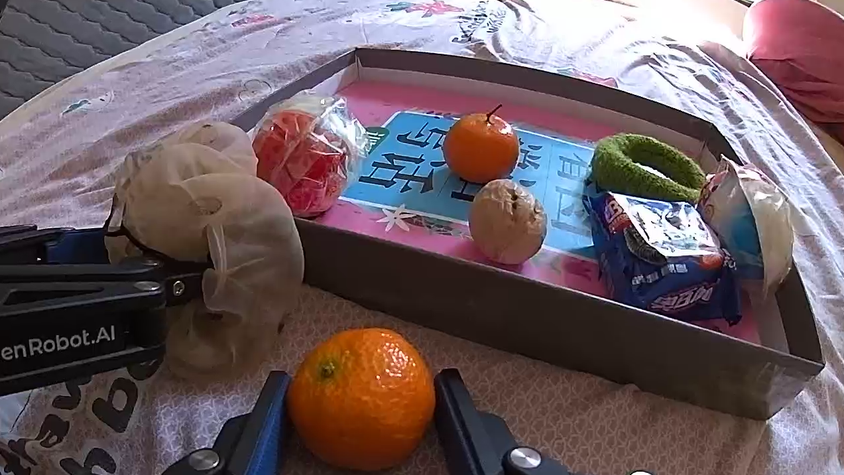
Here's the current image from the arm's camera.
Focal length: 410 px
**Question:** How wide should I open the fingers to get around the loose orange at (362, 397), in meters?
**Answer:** 0.039

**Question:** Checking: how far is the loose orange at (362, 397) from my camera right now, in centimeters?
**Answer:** 9.6

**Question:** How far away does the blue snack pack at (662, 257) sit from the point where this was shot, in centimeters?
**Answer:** 11.7

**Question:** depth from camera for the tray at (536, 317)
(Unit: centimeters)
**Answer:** 11.8

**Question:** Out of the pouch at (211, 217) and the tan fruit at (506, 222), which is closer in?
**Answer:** pouch

